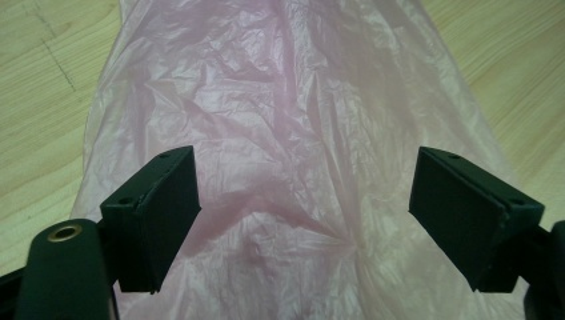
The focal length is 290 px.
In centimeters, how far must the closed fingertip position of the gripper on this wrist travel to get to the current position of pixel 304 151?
3.8

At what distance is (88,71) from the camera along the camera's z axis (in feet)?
0.593

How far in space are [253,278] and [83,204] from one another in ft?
0.291

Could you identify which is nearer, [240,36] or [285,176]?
[285,176]

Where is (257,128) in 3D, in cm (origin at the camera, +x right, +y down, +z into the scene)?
(-1.3, -1.7, 15.6)

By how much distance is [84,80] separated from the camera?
0.581 feet

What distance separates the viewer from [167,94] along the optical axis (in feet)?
0.557

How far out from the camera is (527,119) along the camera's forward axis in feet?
0.505

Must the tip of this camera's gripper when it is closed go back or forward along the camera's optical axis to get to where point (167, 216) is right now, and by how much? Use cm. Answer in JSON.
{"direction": "back", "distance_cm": 3.4}

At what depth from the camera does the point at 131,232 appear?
0.218ft

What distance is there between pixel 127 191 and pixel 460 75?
7.31 inches

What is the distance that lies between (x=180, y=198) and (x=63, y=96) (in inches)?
5.51

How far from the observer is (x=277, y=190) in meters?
0.139

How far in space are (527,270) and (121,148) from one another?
0.544 ft

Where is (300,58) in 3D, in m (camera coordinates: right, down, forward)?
(0.012, -0.064, 0.182)

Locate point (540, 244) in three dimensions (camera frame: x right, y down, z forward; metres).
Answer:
(0.054, 0.018, 0.060)

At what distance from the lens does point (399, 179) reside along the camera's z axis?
14.0 centimetres

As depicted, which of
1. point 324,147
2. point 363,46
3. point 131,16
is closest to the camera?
point 324,147

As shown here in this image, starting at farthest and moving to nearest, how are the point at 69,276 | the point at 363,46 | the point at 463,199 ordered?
1. the point at 363,46
2. the point at 463,199
3. the point at 69,276

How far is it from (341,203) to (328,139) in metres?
0.036

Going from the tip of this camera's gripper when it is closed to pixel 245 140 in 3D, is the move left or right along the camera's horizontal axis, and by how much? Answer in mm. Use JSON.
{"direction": "left", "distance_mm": 29}

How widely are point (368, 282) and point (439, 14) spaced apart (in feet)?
0.617

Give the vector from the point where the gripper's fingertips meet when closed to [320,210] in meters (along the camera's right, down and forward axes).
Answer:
(0.007, 0.017, 0.020)

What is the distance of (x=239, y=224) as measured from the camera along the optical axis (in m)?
0.130

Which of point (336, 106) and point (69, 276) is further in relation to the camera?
point (336, 106)

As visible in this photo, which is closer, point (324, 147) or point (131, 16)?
point (324, 147)

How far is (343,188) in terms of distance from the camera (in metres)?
0.138
